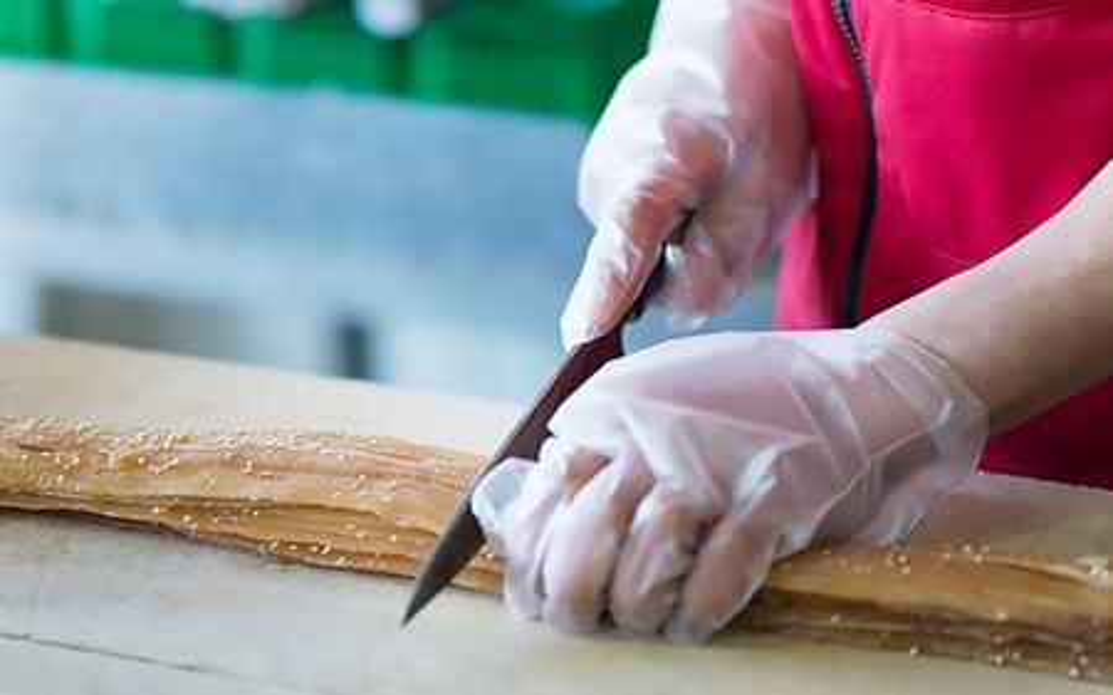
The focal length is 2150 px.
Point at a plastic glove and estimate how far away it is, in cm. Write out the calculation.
Location: (725, 473)
Endpoints: (498, 547), (968, 389)
Span in the image = √((968 - 498)² + (547 - 389)²) = 496 px
True span ≈ 16.0 cm
Depth = focal length · true span / span in the image = 2150 · 16.0 / 496 = 69.4 cm
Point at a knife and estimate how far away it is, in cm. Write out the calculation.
Location: (528, 441)
Endpoints: (404, 624), (691, 213)
Span in the image = √((691 - 404)² + (624 - 213)²) = 501 px
True span ≈ 17.1 cm
Depth = focal length · true span / span in the image = 2150 · 17.1 / 501 = 73.4 cm
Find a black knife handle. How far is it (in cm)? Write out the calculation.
Location: (659, 268)
Endpoints: (629, 322), (691, 211)
Span in the image = √((691 - 629)² + (322 - 211)²) = 127 px
True span ≈ 5.3 cm
Depth = focal length · true span / span in the image = 2150 · 5.3 / 127 = 89.7 cm
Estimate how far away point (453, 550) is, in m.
0.679
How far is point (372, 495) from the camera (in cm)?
72.6
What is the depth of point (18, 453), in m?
0.770
